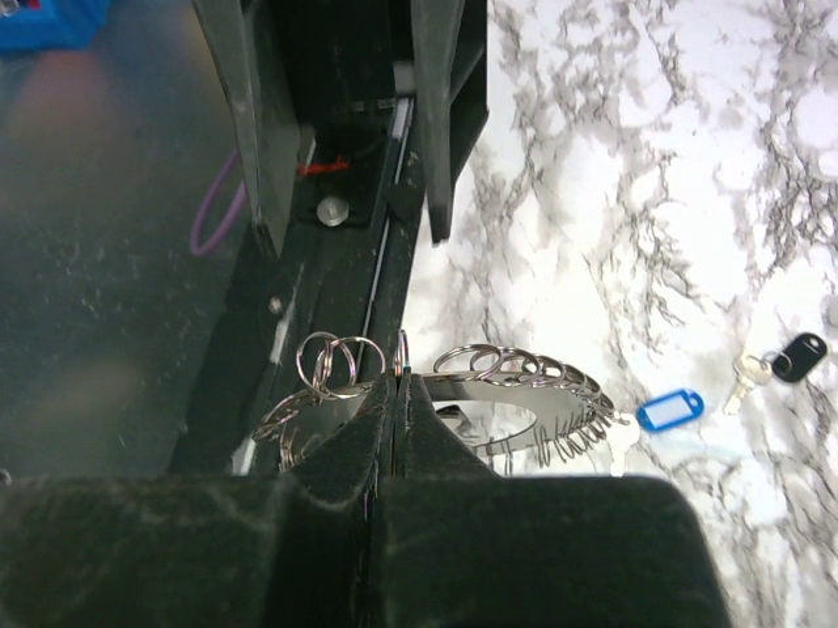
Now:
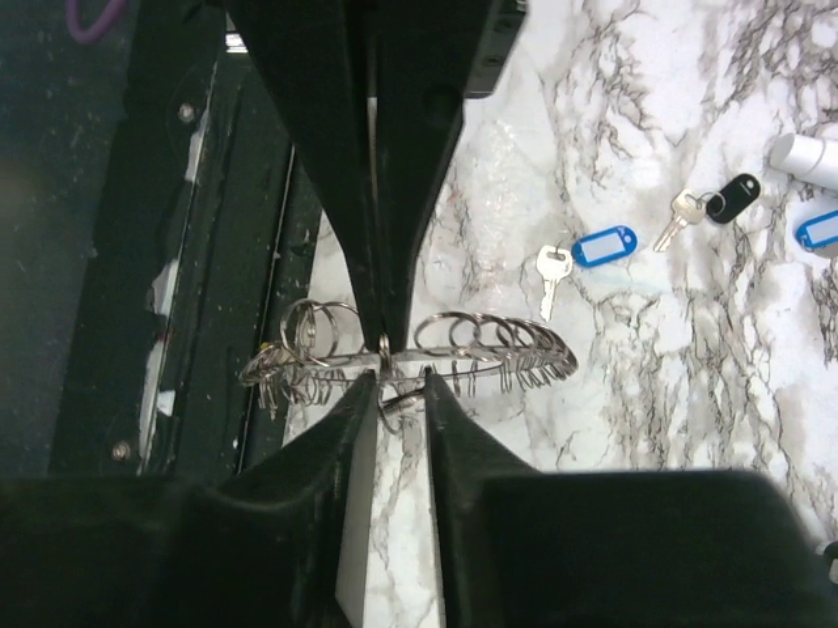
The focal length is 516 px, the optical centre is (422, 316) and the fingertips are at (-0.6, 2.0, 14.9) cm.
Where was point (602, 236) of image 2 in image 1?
[666, 400]
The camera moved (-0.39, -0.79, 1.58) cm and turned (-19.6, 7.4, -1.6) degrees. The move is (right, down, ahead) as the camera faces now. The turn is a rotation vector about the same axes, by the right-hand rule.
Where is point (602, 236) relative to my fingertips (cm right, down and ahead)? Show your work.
In image 1: (666, 400)
Lens distortion: small
With the camera's turn undone = (666, 400) rotated by (19.6, -7.4, 1.6) degrees = (589, 227)
Shift in x = 589 - 602 = -13 px
Pixels from centre = 589 - 422 = 167 px
Depth = (focal length · move right - pixels from centre · move ahead) / shift = (516 · (-0.39) - 167 · 1.58) / (-13) = (-201.24 - 263.86) / (-13) = -465.1 / (-13) = 35.8 cm
Right of the camera = (x - centre x) · depth / focal length = (602 - 422) · 35.8 / 516 = 12.5 cm
Down from the camera = (y - centre y) · depth / focal length = (236 - 316) · 35.8 / 516 = -5.6 cm
Offset = (right, down, depth) - fingertips = (12.5, -5.6, 35.8) - (-0.6, 2.0, 14.9) = (13.1, -7.6, 20.9) cm
If I closed now, would that point be between the fingertips? no
